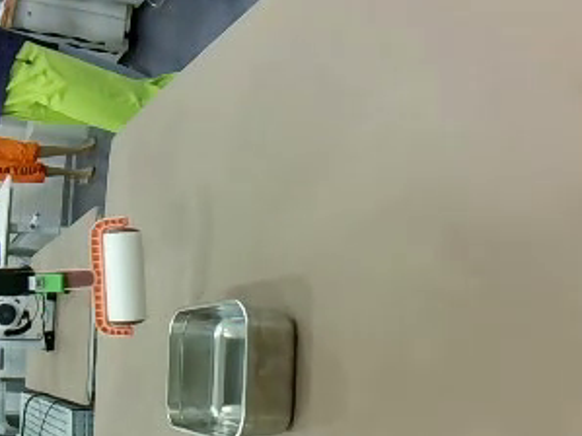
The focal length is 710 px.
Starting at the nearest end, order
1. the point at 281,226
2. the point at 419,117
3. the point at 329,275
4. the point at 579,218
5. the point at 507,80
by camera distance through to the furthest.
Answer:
the point at 579,218, the point at 507,80, the point at 419,117, the point at 329,275, the point at 281,226

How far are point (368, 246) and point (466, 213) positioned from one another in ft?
0.357

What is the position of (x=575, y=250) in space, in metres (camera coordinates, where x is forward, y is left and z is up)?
(0.379, -0.160, -0.015)

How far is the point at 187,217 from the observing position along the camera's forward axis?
0.883 m

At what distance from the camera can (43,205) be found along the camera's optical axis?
4.012 m

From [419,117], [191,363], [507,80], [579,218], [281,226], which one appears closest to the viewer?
[579,218]

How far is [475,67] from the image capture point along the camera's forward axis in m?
0.473

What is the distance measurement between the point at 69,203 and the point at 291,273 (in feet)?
12.100

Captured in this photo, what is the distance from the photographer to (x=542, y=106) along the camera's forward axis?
41.7 centimetres

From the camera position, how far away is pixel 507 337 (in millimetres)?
414

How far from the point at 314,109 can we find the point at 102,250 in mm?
291

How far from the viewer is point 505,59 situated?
0.448 meters

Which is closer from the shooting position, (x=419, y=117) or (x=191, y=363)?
(x=419, y=117)

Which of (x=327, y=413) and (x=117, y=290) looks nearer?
(x=327, y=413)

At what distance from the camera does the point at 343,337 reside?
0.560m

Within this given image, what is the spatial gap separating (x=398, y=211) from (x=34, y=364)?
2.459 meters

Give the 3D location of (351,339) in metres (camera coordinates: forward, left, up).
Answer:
(0.553, -0.048, -0.095)

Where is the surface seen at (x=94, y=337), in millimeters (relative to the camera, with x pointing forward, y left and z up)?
(1955, 563, -336)

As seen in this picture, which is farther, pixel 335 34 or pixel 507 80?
pixel 335 34

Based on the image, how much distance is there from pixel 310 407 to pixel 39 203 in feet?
12.236

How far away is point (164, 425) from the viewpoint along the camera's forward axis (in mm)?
866

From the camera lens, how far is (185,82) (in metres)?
0.962

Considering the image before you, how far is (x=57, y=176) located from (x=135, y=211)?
3.085 m
